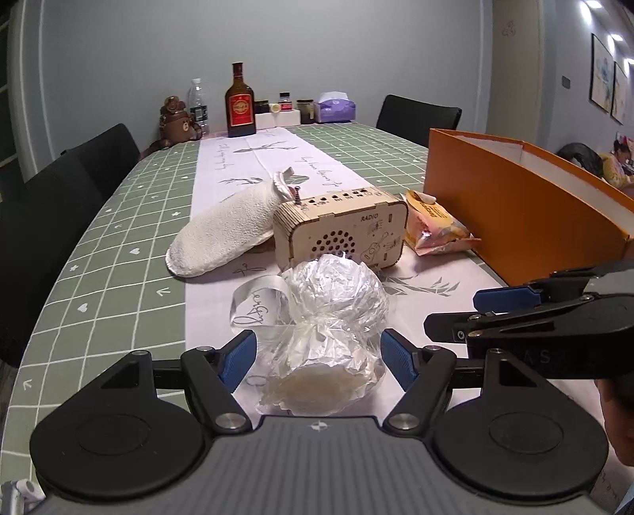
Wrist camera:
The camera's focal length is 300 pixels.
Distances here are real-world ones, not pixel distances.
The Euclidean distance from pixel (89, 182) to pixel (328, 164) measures 49 cm.
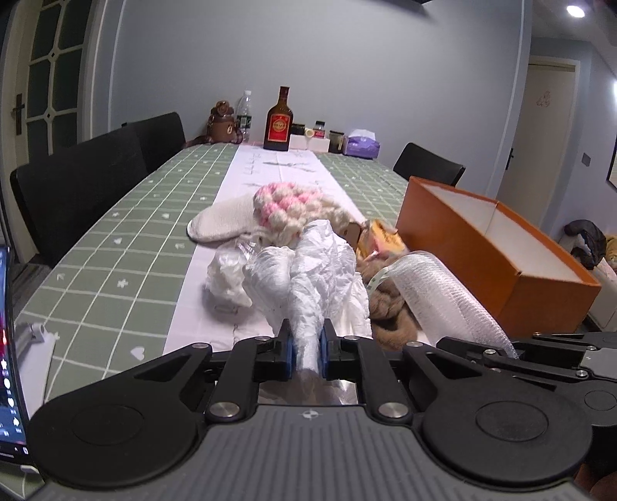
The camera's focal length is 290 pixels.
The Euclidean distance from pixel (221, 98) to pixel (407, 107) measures 85 cm.
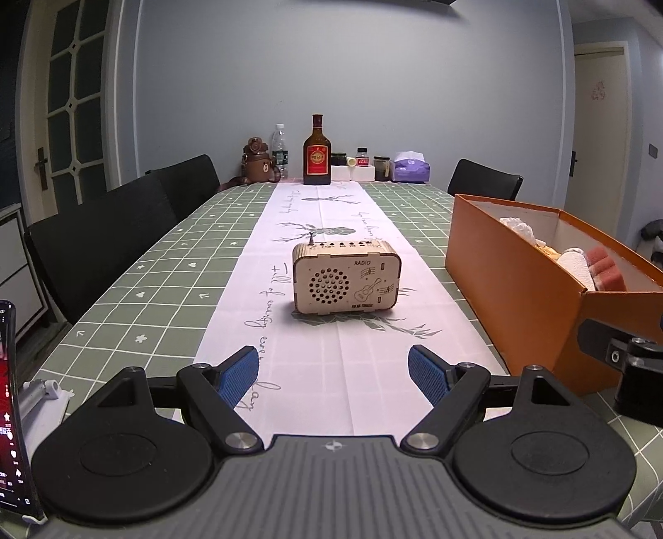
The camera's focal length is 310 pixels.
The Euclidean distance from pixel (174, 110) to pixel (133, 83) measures 27 cm.
